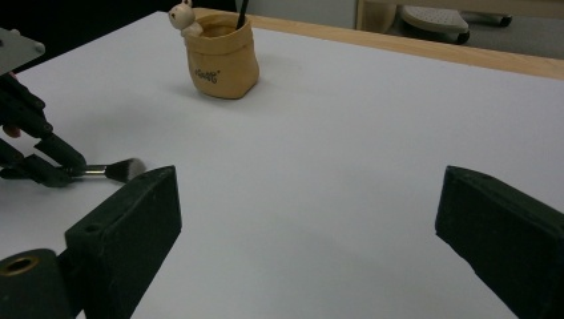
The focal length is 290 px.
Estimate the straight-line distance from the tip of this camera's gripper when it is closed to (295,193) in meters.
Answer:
0.13

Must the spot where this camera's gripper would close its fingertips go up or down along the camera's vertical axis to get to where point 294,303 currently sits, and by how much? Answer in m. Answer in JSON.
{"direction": "down", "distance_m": 0.082}

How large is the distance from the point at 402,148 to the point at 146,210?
0.792 ft

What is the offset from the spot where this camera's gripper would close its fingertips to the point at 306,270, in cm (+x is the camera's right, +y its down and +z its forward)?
(0.8, 6.6, 8.1)

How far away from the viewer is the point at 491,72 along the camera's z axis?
33.7 cm

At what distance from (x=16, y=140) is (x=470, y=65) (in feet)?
1.79

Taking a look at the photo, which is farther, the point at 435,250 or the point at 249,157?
the point at 249,157

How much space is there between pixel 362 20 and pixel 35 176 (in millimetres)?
1504

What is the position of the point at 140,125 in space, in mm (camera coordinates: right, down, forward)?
(-162, -40, 331)

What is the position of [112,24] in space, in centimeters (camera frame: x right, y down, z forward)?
(-59.8, -48.2, 101.7)

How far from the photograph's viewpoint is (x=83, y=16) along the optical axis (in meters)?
0.94

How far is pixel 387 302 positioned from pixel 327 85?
0.819 feet

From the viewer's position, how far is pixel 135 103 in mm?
367

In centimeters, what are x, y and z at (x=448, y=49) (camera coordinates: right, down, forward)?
(24.5, -16.1, 41.8)

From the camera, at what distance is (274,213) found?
22.8cm

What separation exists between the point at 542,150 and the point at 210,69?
32.4 cm

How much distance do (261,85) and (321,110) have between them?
0.308 feet

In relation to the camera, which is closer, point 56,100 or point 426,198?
point 426,198

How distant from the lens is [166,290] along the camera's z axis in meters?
0.19

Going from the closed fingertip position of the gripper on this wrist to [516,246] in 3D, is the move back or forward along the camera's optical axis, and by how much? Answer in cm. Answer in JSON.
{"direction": "back", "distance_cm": 4.5}

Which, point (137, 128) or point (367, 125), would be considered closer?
point (367, 125)

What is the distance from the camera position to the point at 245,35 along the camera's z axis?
1.015 feet

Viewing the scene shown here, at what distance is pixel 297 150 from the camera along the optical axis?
27.6cm

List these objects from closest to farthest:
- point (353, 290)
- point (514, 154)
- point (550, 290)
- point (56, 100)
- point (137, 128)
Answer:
point (550, 290) → point (353, 290) → point (514, 154) → point (137, 128) → point (56, 100)

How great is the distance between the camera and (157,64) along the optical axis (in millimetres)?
439

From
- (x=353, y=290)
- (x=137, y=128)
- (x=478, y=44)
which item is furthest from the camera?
(x=478, y=44)

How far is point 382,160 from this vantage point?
0.26 m
